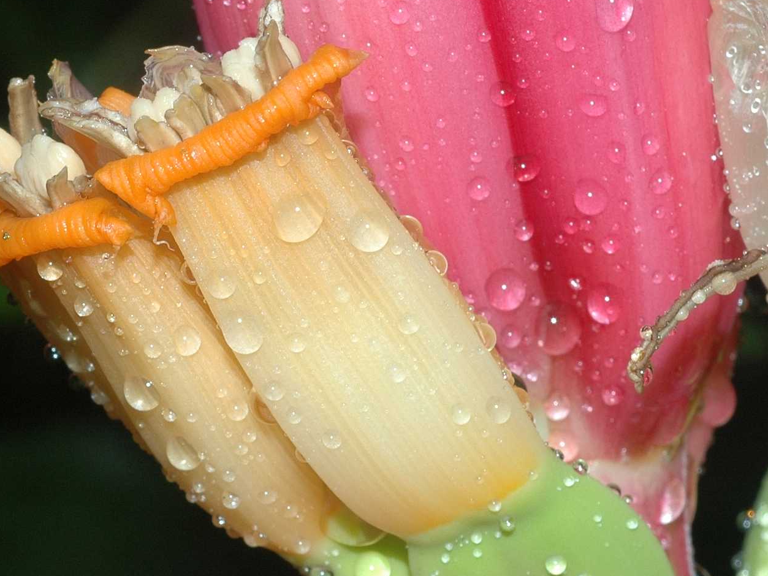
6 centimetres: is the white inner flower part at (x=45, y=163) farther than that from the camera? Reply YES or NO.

YES

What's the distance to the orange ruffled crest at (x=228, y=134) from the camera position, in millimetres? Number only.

128

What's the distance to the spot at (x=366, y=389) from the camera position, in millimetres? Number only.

134

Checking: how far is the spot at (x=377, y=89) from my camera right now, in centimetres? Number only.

14.3

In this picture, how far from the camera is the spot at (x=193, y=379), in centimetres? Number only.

13.8

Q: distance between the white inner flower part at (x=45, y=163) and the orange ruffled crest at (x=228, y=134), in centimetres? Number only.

1.5

